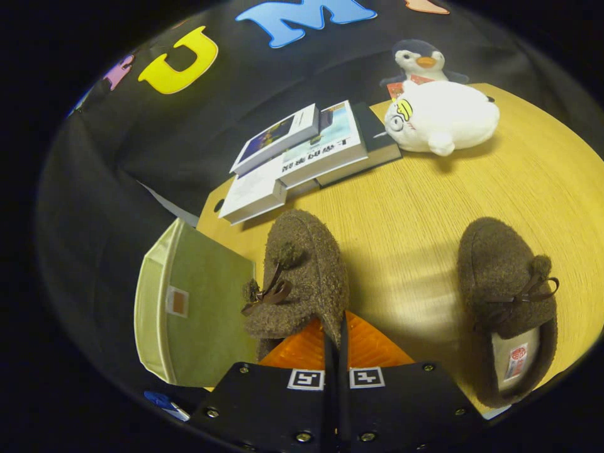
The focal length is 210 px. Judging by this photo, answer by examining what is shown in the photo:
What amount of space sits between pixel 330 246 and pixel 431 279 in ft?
0.442

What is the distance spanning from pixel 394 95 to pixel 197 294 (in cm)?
49.8

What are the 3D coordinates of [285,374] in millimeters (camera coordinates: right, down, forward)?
(-10, 66, 62)

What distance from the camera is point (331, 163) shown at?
1.039 ft

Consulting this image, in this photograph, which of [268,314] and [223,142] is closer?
[268,314]

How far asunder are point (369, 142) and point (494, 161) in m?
0.216

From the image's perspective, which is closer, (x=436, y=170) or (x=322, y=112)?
(x=436, y=170)

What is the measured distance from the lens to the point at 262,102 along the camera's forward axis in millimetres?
549

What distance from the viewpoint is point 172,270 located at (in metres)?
0.225

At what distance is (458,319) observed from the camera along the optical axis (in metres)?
0.145

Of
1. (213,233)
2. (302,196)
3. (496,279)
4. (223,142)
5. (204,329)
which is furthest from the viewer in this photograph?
(223,142)

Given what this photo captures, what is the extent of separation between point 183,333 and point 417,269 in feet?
0.964

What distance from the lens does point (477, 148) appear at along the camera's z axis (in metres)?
0.221

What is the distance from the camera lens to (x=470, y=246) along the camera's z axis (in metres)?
0.138

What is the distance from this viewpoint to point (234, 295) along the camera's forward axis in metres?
0.293

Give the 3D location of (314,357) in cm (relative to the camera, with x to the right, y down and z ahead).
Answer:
(0.3, 7.3, 8.2)

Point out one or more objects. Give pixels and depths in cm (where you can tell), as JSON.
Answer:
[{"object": "penguin toy", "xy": [422, 61]}, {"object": "table", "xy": [418, 213], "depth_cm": 23.8}, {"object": "storage box", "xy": [199, 308], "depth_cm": 22.9}, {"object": "white plush toy", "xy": [441, 116], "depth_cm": 19.4}]

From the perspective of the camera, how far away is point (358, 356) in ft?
0.254
